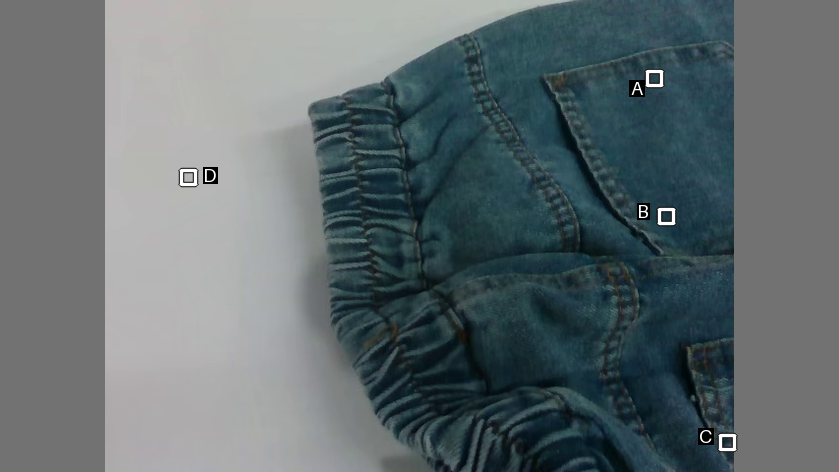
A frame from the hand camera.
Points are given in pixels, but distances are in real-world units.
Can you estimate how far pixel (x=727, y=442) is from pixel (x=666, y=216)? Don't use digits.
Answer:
Eleven centimetres.
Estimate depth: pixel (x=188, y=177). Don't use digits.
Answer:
Twenty-nine centimetres.
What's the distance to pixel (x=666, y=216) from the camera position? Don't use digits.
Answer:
Twenty-nine centimetres.
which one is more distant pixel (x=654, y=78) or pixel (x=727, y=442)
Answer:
Pixel (x=654, y=78).
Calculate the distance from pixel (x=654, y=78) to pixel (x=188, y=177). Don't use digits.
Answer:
Twenty-five centimetres.
